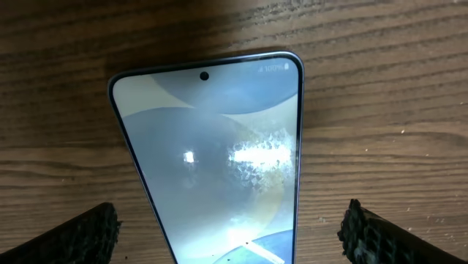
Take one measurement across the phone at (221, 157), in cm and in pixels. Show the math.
Real size ≈ 7.6 cm
Endpoints: (132, 157), (299, 157)
Apparent size = 299 - 132 = 167 px
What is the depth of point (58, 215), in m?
0.128
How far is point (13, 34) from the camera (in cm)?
8.4
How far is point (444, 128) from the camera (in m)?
0.122
